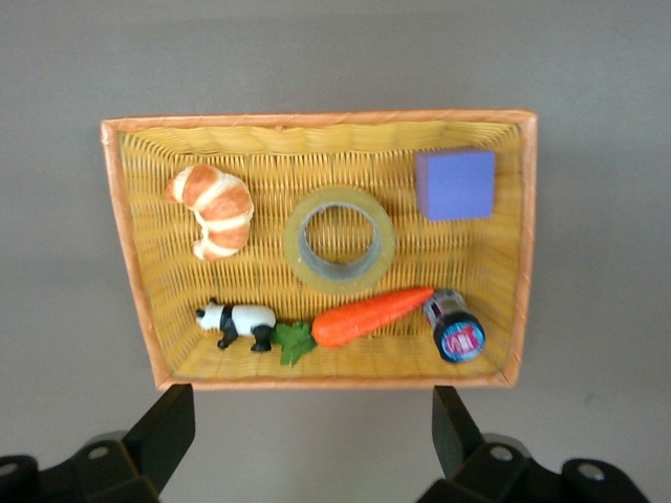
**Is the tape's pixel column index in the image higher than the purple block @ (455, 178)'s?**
no

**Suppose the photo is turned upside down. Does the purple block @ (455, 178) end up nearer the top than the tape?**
no

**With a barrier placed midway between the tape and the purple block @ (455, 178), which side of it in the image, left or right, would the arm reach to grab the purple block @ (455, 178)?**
right

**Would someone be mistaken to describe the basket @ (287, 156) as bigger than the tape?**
no

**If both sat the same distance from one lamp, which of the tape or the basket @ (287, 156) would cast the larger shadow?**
the basket

